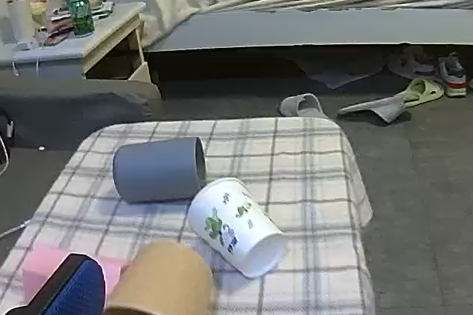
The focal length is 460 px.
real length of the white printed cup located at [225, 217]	103 millimetres
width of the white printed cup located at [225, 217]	58 millimetres
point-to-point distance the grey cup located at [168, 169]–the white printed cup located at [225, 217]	117 millimetres
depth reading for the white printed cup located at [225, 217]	415 millimetres
